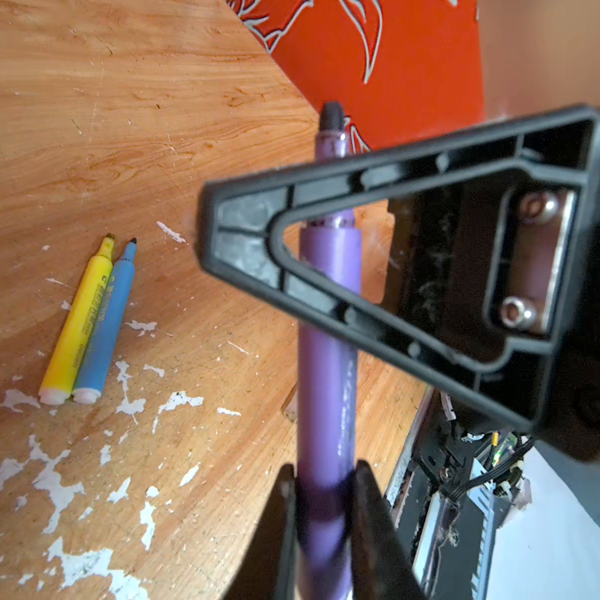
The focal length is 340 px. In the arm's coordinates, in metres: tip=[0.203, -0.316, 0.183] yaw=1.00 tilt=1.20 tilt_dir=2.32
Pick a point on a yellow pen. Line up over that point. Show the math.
Yellow pen: at (78, 322)
Spot straight below the gripper: (315, 483)
Offset right in the picture ≈ -0.086 m
Offset up in the picture ≈ 0.103 m
Picture right, in the arm's axes = (cos(yaw), sin(yaw)) = (cos(1.00), sin(1.00)) = (0.540, 0.841)
Picture up, in the arm's axes = (-sin(yaw), cos(yaw)) = (-0.841, 0.540)
Move = offset right × picture right + offset up × picture up = -0.086 × (0.540, 0.841) + 0.103 × (-0.841, 0.540) = (-0.133, -0.017) m
Target = tip + move = (0.203, -0.316) + (-0.133, -0.017) = (0.070, -0.333) m
Length of the move = √((-0.133)² + (-0.017)²) = 0.134 m
Lined up to begin with (within 0.02 m)? 0.134 ≥ 0.02, so no
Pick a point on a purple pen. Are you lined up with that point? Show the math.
Purple pen: at (326, 400)
Spot straight below the gripper: (315, 483)
Offset right in the picture ≈ -0.012 m (as if seen from straight overhead; perspective puts the point's pixel right of the landing spot)
Offset up in the picture ≈ 0.011 m
Picture right, in the arm's axes = (cos(yaw), sin(yaw)) = (cos(1.00), sin(1.00)) = (0.540, 0.841)
Picture up, in the arm's axes = (-sin(yaw), cos(yaw)) = (-0.841, 0.540)
Move = offset right × picture right + offset up × picture up = -0.012 × (0.540, 0.841) + 0.011 × (-0.841, 0.540) = (-0.016, -0.004) m
Target = tip + move = (0.203, -0.316) + (-0.016, -0.004) = (0.187, -0.320) m
Length of the move = √((-0.016)² + (-0.004)²) = 0.016 m
Lined up (within 0.02 m)? 0.016 < 0.02, so yes
